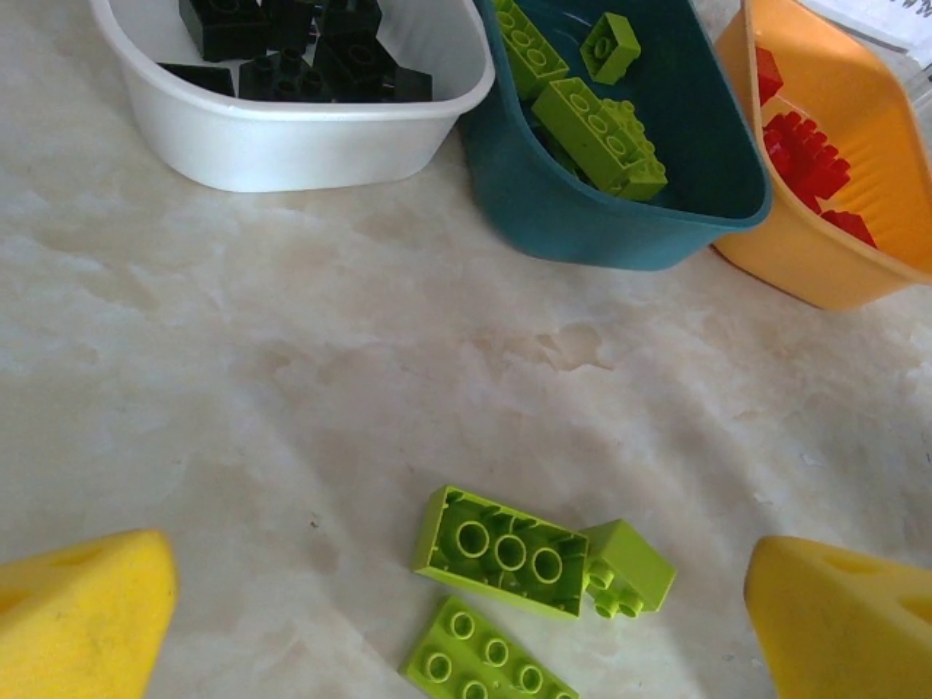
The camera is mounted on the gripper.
1. Would a right-to-left scan of this photo reach the green lego at column 484, row 546 before the lime green brick at column 629, row 578?
[A] no
[B] yes
[A]
2. Is it accurate to tell a viewer of this photo that the lime green brick at column 629, row 578 sits on the right side of the green lego at column 484, row 546?
[A] no
[B] yes
[B]
